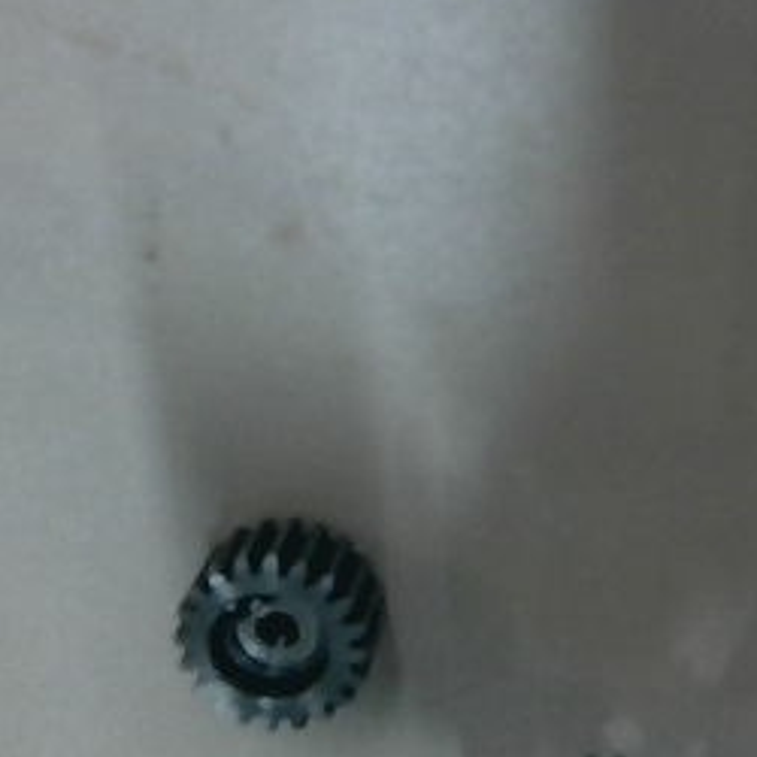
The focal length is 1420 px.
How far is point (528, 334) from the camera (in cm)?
16.0
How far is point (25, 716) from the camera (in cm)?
18.3
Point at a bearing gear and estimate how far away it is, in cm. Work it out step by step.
Location: (283, 607)
Edges: (228, 713), (336, 534)
Size in the image = sqrt((336 - 228)^2 + (713 - 534)^2) = 209 px
Actual size: about 2.5 cm
Depth = focal length * actual size / size in the image = 1420 * 2.5 / 209 = 17.0 cm
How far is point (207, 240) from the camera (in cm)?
15.8
